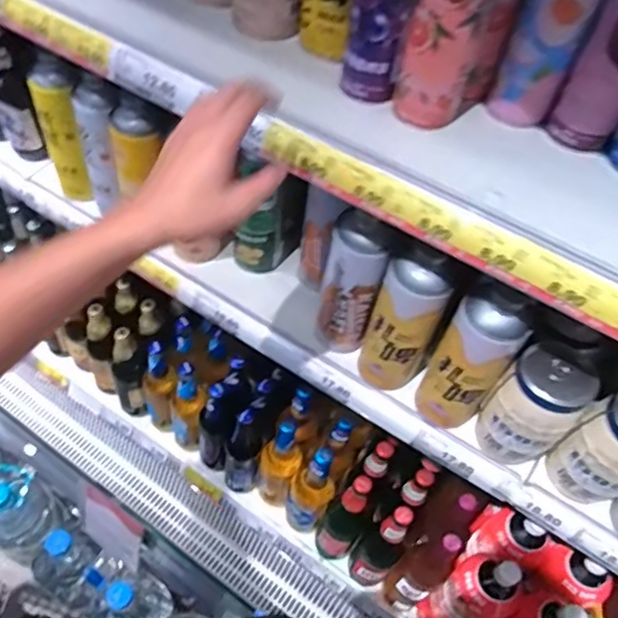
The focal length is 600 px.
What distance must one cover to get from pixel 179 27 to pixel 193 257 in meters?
0.355

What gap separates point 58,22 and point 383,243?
18.84 inches

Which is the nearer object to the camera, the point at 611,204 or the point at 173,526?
the point at 611,204

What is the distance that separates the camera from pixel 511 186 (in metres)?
0.609

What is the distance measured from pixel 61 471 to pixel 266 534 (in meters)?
0.554

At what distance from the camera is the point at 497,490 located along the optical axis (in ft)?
2.700

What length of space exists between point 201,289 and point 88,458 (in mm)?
648

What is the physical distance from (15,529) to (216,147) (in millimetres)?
1230

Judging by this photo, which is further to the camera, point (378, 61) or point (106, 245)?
point (378, 61)

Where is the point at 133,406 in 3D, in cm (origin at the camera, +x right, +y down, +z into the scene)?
(-38.6, 21.6, 127.3)

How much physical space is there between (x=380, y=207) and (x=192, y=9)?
1.259ft

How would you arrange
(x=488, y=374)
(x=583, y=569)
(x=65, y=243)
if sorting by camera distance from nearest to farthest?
(x=65, y=243) → (x=488, y=374) → (x=583, y=569)

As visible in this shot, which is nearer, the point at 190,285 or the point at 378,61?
the point at 378,61

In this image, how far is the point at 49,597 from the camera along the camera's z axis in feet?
4.650

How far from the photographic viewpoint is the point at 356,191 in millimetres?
621

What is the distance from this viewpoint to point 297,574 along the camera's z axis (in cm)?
115.6

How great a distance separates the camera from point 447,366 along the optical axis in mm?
747

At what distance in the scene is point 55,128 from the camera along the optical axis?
94.9 cm

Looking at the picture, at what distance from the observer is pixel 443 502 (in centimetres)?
103.3

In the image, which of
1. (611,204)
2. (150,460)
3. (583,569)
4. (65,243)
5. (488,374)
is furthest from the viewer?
(150,460)

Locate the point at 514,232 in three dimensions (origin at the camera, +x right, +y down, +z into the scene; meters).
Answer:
(0.181, -0.066, 0.566)

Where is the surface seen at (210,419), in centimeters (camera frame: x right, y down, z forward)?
(-18.9, 21.1, 110.9)

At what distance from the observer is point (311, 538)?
1.154 metres
